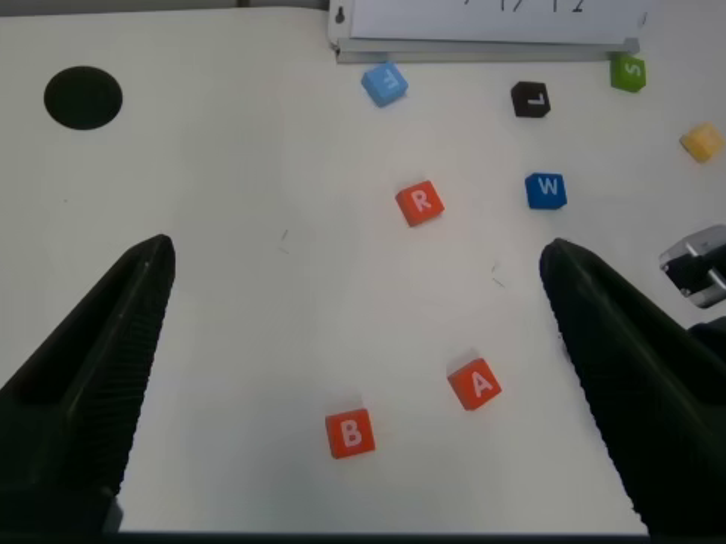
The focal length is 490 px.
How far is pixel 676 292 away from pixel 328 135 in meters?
0.36

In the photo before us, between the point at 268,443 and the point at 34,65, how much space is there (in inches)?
13.70

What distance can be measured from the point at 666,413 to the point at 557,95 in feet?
1.62

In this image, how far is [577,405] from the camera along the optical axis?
424mm

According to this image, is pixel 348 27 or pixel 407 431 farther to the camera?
pixel 348 27

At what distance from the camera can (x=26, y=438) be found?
0.213ft

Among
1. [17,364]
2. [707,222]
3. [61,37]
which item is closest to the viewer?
[17,364]

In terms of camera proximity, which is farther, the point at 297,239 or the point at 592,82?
the point at 592,82

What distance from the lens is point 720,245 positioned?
1.008ft

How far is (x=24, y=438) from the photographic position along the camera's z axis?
0.213 feet

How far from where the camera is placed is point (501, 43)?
483 mm

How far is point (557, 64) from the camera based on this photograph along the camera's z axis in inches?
20.51

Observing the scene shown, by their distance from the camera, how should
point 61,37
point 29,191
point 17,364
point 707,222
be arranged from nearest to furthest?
point 17,364 < point 29,191 < point 61,37 < point 707,222

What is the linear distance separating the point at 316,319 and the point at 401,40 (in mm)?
268

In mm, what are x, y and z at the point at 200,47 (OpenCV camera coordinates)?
(-141, -195, 408)

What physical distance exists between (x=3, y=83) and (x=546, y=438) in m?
0.52

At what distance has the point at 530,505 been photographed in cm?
38.8

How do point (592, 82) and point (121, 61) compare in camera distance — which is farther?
point (592, 82)

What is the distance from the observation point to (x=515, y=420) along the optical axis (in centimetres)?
40.4

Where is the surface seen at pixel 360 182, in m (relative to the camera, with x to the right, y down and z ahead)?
(-0.003, -0.077, 0.420)

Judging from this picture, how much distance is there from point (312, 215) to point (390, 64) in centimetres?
15.9

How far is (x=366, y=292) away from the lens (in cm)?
39.5

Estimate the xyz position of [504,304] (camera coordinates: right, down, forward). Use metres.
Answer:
(0.119, 0.028, 0.429)
